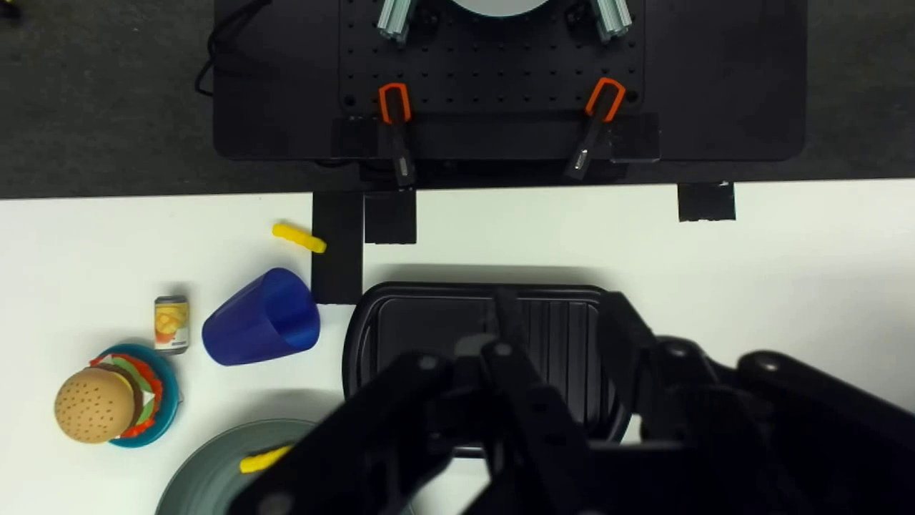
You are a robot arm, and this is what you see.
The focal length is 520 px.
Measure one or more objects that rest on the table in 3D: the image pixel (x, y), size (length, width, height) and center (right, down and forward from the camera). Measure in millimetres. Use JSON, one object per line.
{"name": "blue plastic cup", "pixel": [276, 315], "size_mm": [89, 75, 68], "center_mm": [-181, 56, 473]}
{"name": "small food can", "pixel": [171, 312], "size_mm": [51, 25, 19], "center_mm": [-274, 65, 507]}

